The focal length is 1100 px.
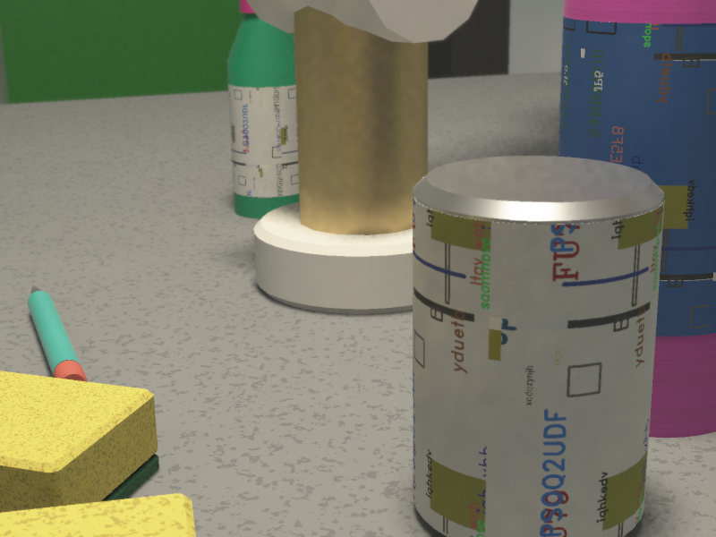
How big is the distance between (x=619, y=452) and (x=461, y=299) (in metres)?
0.066

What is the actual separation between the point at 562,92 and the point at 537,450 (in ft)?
0.500

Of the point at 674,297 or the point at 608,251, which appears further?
the point at 674,297

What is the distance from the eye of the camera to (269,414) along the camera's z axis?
432mm

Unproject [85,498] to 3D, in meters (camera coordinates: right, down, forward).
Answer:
(-0.085, 0.071, 0.342)

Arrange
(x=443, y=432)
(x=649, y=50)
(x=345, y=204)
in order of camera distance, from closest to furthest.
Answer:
(x=443, y=432) < (x=649, y=50) < (x=345, y=204)

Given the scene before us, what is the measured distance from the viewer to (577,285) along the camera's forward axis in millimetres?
298

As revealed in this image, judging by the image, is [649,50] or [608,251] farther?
[649,50]

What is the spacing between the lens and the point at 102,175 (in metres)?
0.874

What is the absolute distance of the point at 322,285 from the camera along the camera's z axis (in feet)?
1.772

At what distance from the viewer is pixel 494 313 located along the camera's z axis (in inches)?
11.97

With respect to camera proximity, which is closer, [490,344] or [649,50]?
[490,344]

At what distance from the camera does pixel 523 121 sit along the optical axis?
1095mm

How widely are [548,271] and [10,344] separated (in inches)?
12.02

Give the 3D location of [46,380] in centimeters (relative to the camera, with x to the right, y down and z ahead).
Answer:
(-11.0, 4.0, 38.8)

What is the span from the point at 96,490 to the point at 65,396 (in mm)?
42

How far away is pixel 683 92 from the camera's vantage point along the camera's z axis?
0.369 metres

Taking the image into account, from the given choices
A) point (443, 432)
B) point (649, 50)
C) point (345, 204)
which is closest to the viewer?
point (443, 432)

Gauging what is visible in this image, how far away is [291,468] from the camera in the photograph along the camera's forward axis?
0.388 metres

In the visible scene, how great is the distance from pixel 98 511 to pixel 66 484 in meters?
0.048

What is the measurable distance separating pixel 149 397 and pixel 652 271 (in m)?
0.173

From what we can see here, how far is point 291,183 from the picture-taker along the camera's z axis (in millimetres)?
729

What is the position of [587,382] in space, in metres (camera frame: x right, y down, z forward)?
(0.064, 0.032, 0.308)
